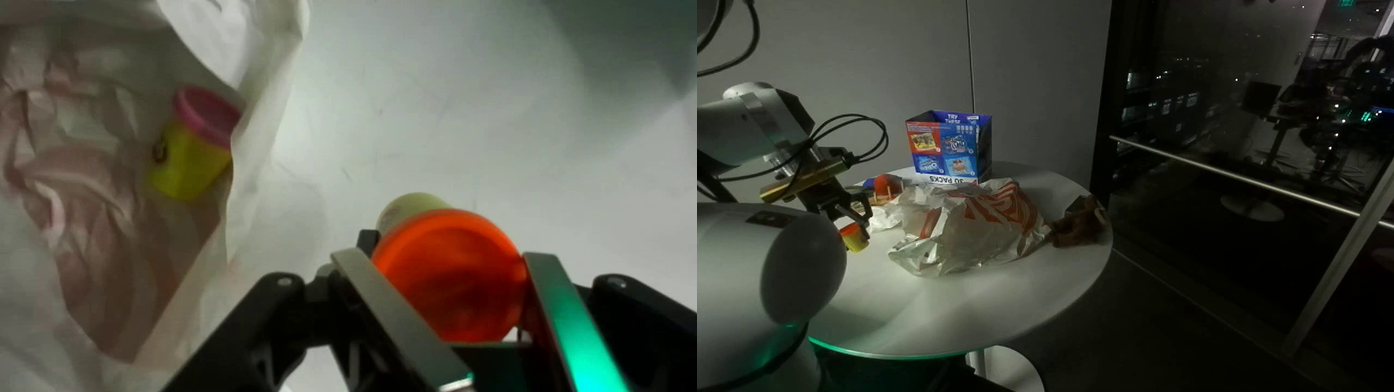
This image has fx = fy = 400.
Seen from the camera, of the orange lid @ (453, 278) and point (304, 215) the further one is point (304, 215).
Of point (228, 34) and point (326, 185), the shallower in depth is point (228, 34).
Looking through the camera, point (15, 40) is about 29.1 centimeters away.
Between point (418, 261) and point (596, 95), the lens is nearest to point (418, 261).
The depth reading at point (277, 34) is 18.2 centimeters.
